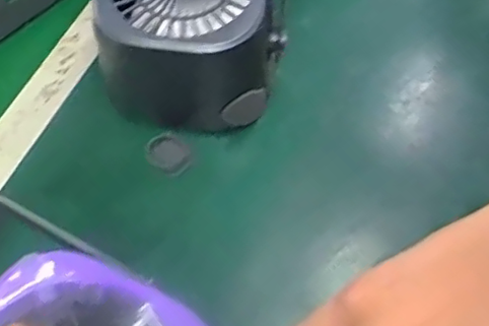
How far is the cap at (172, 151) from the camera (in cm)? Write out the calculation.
Edges: (145, 152), (192, 152)
Actual size: about 3.7 cm
Apparent size = 192 - 145 = 47 px
Focal length: about 600 px
Distance = focal length * actual size / apparent size = 600 * 3.7 / 47 = 47.2 cm
